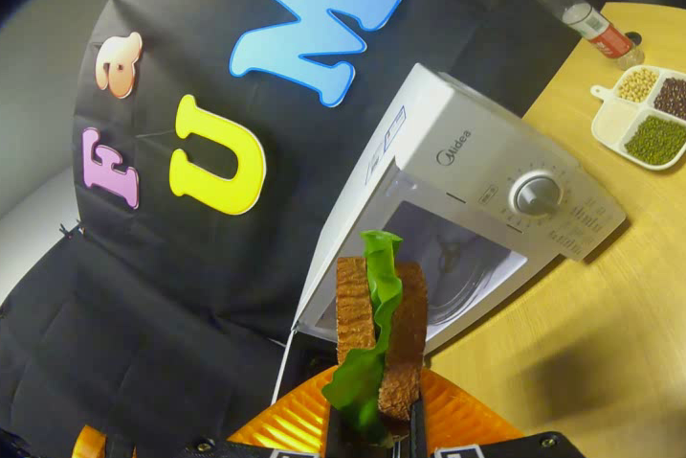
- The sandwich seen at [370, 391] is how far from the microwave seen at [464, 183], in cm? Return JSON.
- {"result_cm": 19.4}
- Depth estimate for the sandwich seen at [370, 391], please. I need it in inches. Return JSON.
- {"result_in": 3.9}
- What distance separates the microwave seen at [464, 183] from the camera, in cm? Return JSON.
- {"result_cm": 23.6}
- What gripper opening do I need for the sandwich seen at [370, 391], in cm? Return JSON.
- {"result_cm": 3.4}
